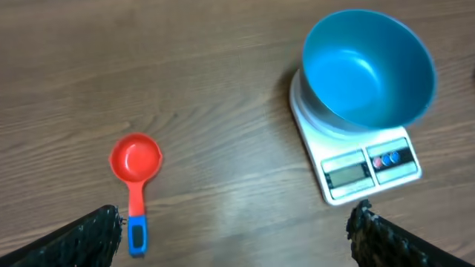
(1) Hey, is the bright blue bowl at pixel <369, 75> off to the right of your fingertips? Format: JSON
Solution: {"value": true}
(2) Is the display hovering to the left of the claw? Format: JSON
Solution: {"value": false}
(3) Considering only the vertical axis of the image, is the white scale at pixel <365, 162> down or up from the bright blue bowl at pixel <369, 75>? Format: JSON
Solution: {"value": "down"}
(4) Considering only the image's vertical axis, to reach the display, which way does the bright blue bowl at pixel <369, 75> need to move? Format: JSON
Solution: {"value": "down"}
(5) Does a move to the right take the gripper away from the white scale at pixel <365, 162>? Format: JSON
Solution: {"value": false}
